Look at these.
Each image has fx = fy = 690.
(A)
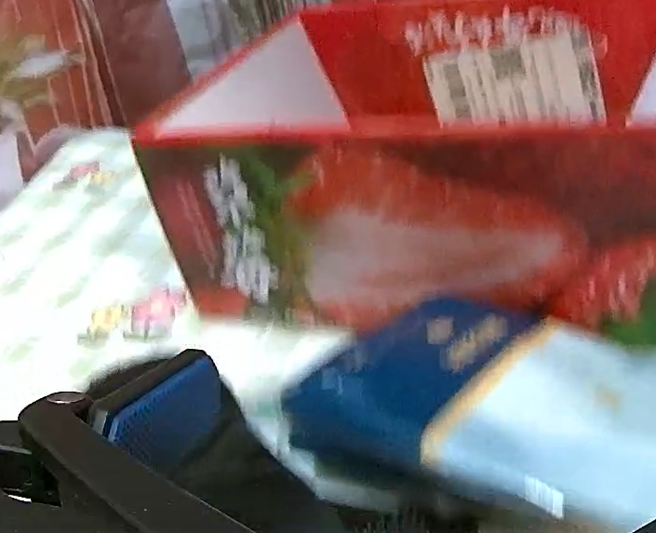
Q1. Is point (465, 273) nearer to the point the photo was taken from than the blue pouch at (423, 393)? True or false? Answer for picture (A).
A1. False.

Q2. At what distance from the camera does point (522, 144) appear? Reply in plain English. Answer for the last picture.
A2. The distance from the camera to point (522, 144) is 28.2 cm.

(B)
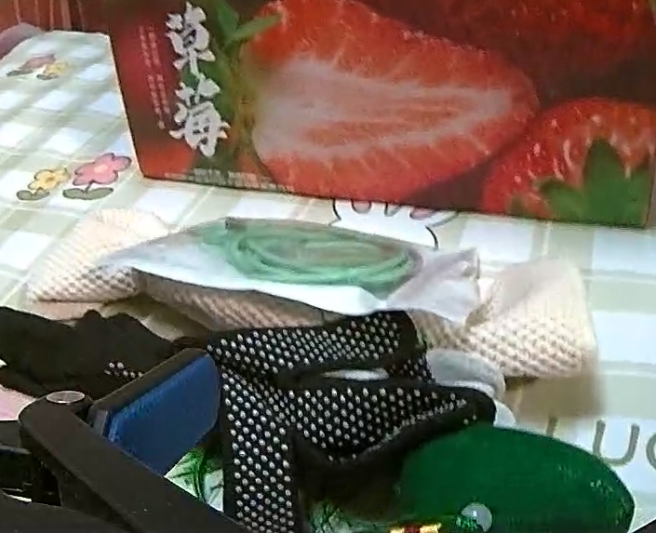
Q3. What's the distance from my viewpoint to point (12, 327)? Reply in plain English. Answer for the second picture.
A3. The depth of point (12, 327) is 25.8 cm.

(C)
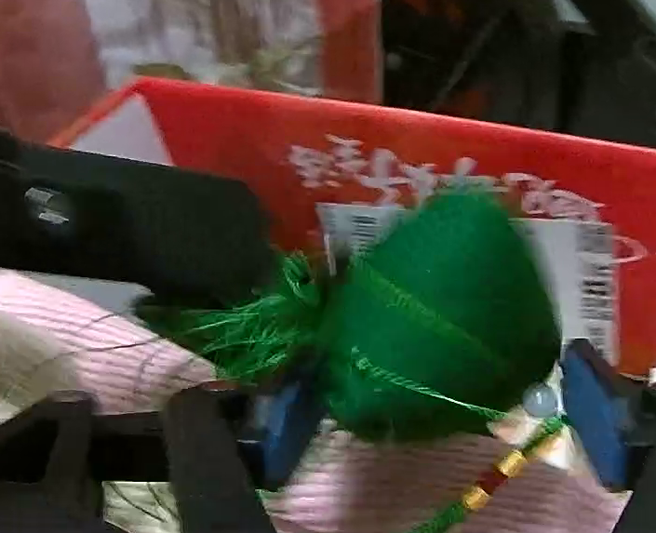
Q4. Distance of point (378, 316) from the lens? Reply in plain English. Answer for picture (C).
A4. The camera depth at point (378, 316) is 12.4 cm.

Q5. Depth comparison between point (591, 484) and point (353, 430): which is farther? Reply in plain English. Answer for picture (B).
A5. As for point (591, 484) and point (353, 430), the farther away is point (353, 430).

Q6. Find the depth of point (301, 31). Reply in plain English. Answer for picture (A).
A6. The z-distance from the camera to point (301, 31) is 53.3 cm.

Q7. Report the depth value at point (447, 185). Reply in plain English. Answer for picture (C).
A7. The distance from the camera to point (447, 185) comes out to 27.0 cm.

